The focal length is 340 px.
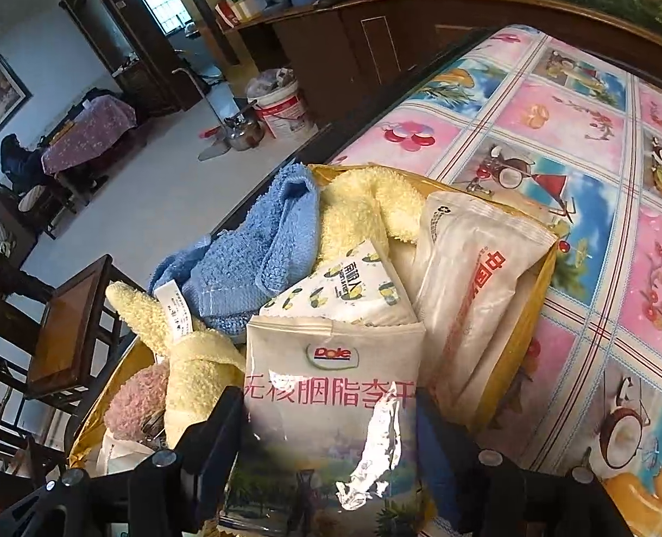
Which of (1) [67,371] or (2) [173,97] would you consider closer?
(1) [67,371]

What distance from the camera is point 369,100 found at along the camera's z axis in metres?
0.343

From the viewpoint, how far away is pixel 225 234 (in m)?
0.193

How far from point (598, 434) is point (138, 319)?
9.97 inches

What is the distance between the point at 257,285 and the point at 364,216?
0.068 meters

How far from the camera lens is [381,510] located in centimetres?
8.4

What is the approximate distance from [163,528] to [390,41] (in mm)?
1496

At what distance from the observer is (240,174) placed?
178.3 cm

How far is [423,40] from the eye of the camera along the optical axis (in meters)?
1.079

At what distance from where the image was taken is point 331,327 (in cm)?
11.9

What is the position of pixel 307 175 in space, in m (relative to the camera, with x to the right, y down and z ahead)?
(-0.013, -0.054, 0.188)

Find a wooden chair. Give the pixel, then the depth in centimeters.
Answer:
(68, 319), 78.3 centimeters

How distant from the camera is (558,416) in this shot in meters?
0.127

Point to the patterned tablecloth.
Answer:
(628, 210)

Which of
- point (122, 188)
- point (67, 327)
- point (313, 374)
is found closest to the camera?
point (313, 374)

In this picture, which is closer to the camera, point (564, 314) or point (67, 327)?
point (564, 314)

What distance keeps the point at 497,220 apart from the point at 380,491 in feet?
0.430

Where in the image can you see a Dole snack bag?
[329,416]

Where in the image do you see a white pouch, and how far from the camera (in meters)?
[475,286], 0.137 meters

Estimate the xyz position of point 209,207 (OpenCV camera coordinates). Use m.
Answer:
(-0.645, -0.339, 1.700)

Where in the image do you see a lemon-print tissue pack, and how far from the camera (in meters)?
(344,291), 0.143 meters

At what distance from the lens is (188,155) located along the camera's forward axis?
222.5cm
